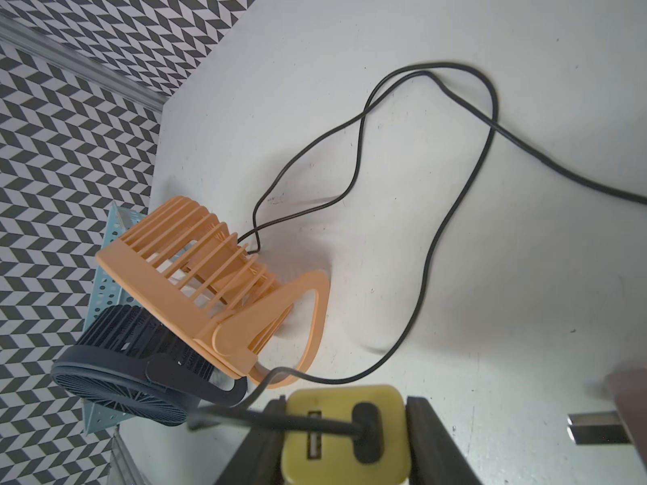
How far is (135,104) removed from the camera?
0.624m

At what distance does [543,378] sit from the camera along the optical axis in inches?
4.95

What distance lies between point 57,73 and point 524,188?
0.786 m

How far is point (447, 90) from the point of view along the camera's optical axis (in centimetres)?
17.8

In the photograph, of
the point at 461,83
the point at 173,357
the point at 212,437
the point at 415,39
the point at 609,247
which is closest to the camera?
the point at 609,247

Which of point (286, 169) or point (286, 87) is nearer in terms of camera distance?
point (286, 169)

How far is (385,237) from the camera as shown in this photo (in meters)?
0.193

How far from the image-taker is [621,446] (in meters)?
0.106

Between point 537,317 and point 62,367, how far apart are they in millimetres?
333

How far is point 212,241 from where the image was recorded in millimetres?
173

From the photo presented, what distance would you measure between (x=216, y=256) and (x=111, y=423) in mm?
419

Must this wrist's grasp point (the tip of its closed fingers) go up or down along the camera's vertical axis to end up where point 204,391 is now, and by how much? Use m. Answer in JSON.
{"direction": "down", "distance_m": 0.071}

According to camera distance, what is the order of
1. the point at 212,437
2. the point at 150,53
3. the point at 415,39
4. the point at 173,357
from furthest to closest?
the point at 150,53, the point at 212,437, the point at 173,357, the point at 415,39

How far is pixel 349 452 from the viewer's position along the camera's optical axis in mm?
63

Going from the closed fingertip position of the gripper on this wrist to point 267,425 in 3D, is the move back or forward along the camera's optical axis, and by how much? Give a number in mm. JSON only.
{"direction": "back", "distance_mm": 29}

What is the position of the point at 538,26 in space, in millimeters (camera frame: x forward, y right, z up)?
(153, 118, 111)

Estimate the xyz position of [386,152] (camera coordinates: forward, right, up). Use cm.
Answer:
(20.4, 4.7, 6.2)

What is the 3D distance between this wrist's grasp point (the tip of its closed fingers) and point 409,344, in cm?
9.2

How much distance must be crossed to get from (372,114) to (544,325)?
0.569 ft

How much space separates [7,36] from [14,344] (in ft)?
1.664

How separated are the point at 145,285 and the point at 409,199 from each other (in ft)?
0.554

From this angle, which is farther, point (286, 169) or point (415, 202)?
point (286, 169)

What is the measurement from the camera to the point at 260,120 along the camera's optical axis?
0.332 metres

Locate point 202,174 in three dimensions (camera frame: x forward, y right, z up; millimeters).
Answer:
(427, -189, 98)

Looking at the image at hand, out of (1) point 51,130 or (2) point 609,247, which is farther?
(1) point 51,130

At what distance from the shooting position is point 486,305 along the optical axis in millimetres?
146

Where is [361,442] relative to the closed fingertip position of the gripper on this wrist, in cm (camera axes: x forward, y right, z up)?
(-2.9, 0.4, 0.9)
